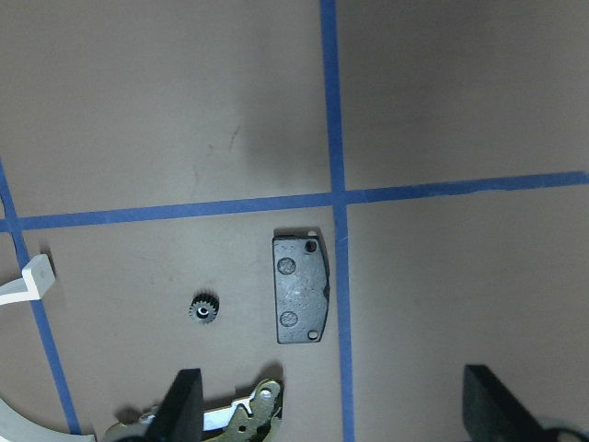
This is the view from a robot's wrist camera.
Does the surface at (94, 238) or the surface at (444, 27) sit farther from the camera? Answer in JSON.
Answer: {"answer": "surface at (94, 238)"}
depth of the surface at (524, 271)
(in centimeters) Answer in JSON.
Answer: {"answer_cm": 32.7}
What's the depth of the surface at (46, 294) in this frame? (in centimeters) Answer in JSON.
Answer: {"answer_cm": 33.3}
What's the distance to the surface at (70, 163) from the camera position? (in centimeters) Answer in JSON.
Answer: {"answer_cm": 30.0}
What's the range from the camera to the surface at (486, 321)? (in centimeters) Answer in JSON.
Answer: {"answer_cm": 34.1}
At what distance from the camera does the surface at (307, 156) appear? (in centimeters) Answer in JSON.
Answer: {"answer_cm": 29.9}
